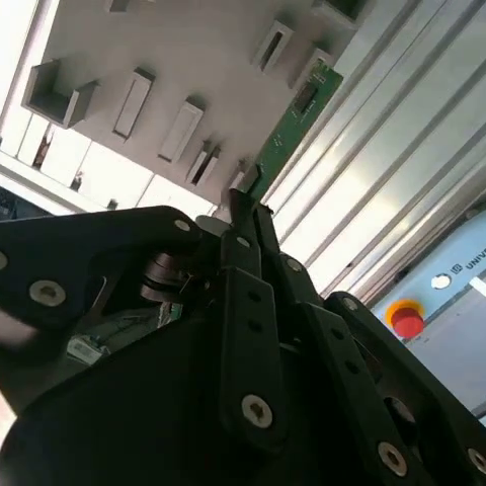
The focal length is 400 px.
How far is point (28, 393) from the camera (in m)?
0.07
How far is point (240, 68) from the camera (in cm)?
31.7
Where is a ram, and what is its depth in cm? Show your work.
Location: (292, 120)
Edge pixels: (251, 193), (331, 68)
Span in the image = sqrt((331 - 251)^2 + (193 - 68)^2) = 148 px
Actual span ≈ 5.7 cm
Depth = focal length * actual span / span in the image = 400 * 5.7 / 148 = 15.4 cm
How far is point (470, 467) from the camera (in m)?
0.08
